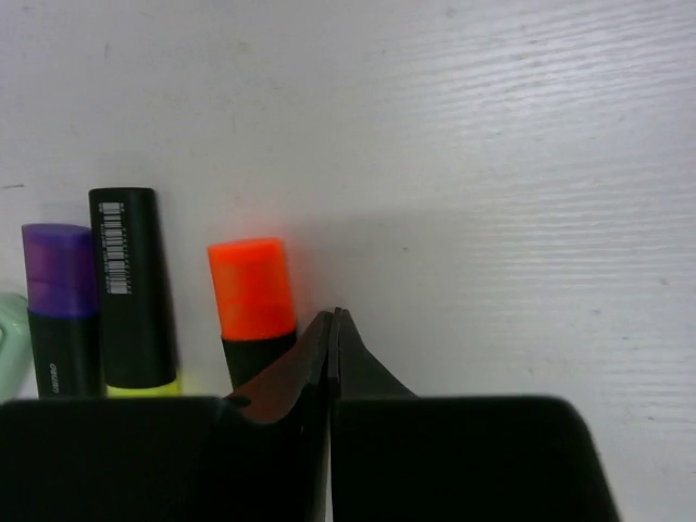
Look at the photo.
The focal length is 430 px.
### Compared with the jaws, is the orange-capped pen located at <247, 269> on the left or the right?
I'd say left.

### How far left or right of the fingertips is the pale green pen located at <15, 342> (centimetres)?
About 12.5 cm to the left.

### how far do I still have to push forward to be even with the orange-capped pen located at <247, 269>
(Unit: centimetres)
Still 0.7 cm.

